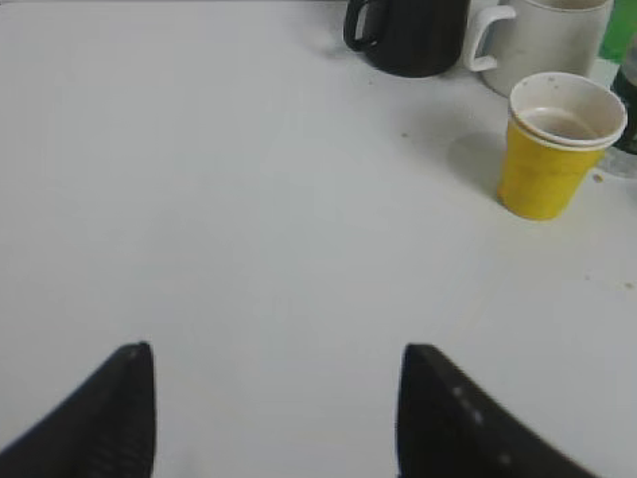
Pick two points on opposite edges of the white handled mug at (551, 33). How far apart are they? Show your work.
True size: about 9.7 cm
Opposite edges: (482, 10), (597, 49)
Apparent size = sqrt((597 - 482)^2 + (49 - 10)^2) = 121 px
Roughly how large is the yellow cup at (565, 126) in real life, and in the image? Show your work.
True size: about 9.8 cm
Opposite edges: (555, 216), (571, 74)
Apparent size = sqrt((571 - 555)^2 + (216 - 74)^2) = 143 px
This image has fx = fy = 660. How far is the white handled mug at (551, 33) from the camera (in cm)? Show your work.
Distance from the camera = focal length * true size / apparent size = 660 * 9.7 / 121 = 52.9 cm
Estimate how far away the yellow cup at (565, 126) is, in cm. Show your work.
Distance from the camera = focal length * true size / apparent size = 660 * 9.8 / 143 = 45.2 cm
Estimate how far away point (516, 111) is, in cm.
43.7
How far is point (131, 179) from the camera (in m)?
0.503
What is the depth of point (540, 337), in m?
0.407
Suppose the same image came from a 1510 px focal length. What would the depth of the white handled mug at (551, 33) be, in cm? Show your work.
Distance from the camera = focal length * true size / apparent size = 1510 * 9.7 / 121 = 121.0 cm
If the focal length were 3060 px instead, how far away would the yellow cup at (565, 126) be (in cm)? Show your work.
Distance from the camera = focal length * true size / apparent size = 3060 * 9.8 / 143 = 209.7 cm
